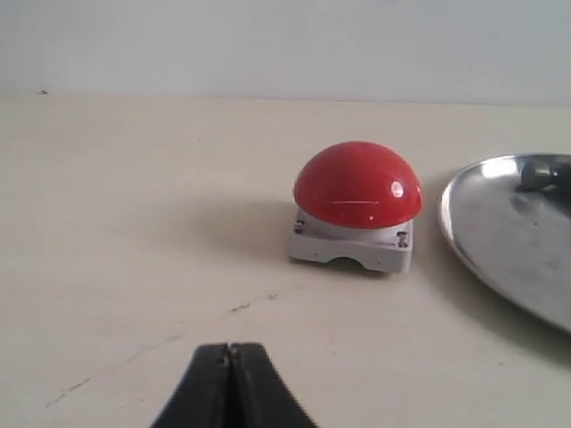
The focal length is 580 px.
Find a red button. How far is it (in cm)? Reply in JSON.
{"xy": [357, 186], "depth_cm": 34.8}
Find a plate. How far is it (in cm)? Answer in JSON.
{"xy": [520, 241], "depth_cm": 43.4}
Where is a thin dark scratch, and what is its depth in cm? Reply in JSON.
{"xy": [67, 391], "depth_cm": 32.2}
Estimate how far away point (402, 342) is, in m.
0.356
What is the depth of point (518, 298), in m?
0.377
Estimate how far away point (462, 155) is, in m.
0.562
